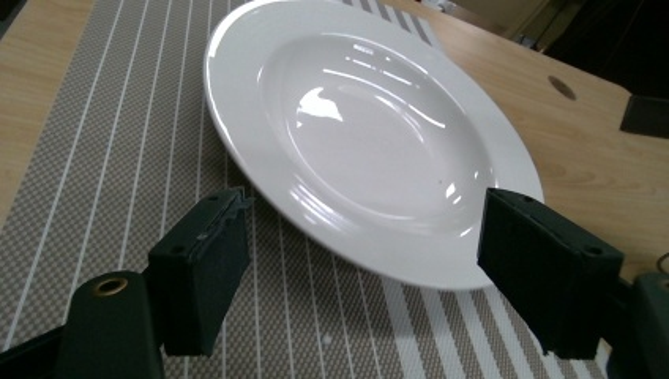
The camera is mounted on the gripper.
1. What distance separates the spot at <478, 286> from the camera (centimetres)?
14.3 cm from the camera.
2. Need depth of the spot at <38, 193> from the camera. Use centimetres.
The camera is 12.9 cm from the spot at <38, 193>.
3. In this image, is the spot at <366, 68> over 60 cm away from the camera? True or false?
False.
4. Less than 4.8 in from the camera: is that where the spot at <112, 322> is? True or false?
True.
